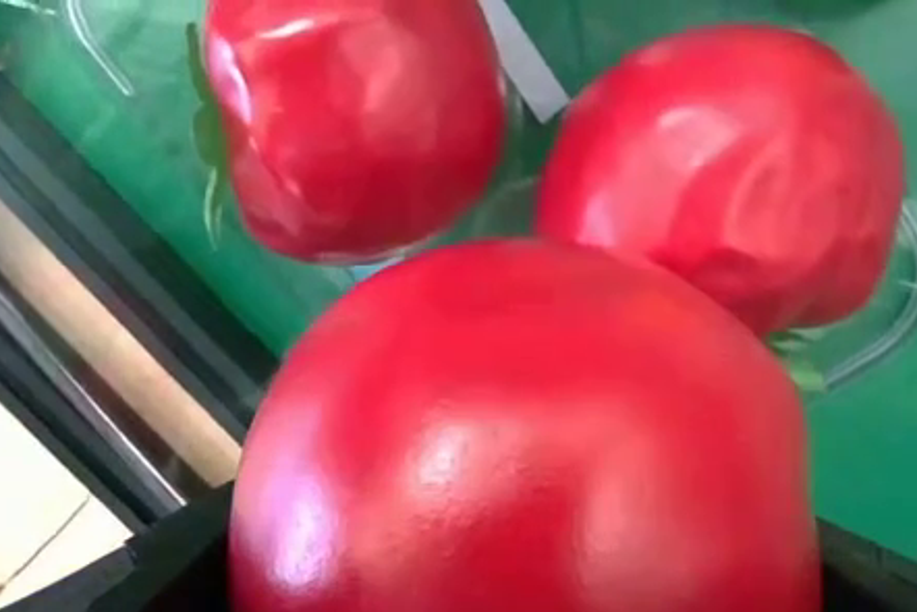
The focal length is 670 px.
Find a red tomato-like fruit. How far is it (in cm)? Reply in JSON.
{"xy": [525, 546], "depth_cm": 5.8}
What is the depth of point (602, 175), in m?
0.12
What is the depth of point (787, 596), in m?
0.06
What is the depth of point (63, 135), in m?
0.20
